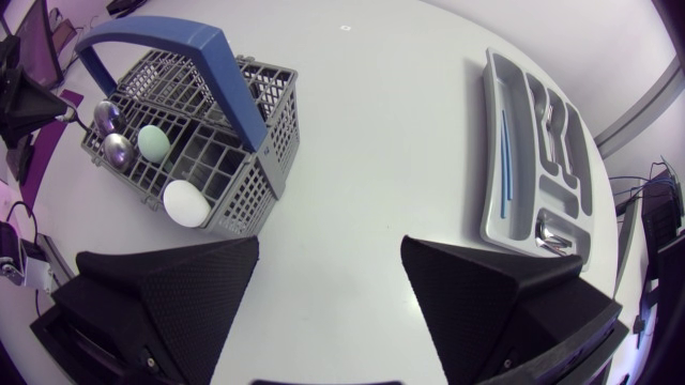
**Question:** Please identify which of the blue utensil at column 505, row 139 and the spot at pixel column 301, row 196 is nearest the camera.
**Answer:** The spot at pixel column 301, row 196.

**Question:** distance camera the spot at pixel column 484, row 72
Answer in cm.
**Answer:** 37.3cm.

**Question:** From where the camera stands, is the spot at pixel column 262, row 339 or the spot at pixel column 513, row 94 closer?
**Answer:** The spot at pixel column 262, row 339.

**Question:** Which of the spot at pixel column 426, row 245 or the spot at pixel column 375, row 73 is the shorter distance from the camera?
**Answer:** The spot at pixel column 426, row 245.

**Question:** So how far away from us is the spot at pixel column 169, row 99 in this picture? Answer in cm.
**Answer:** 17.8cm.

